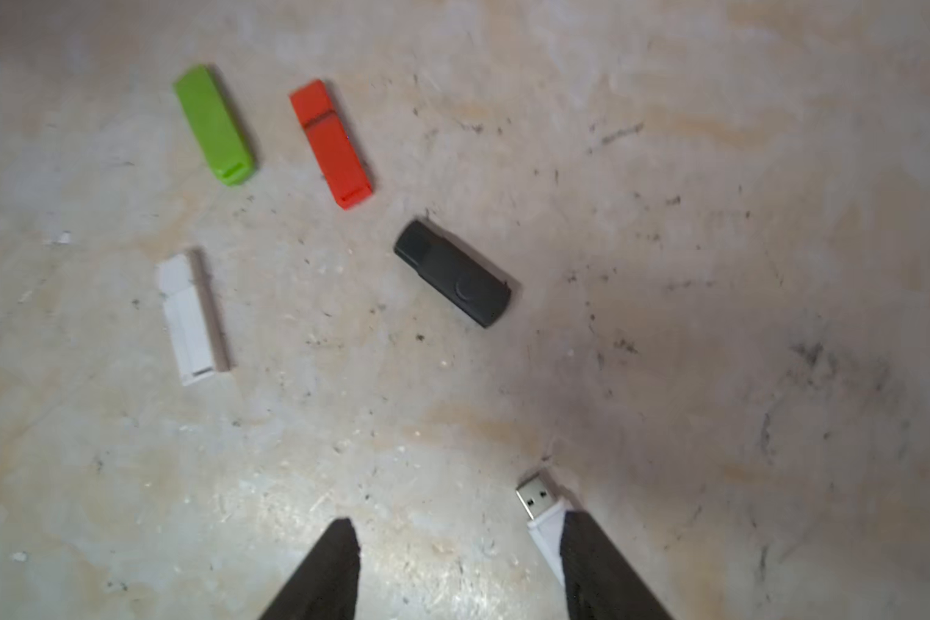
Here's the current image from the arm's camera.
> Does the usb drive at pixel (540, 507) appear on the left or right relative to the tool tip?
right
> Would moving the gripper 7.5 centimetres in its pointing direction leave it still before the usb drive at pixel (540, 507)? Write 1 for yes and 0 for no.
0
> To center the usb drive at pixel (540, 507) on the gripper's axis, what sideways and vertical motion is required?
right 3.2 centimetres; down 4.7 centimetres
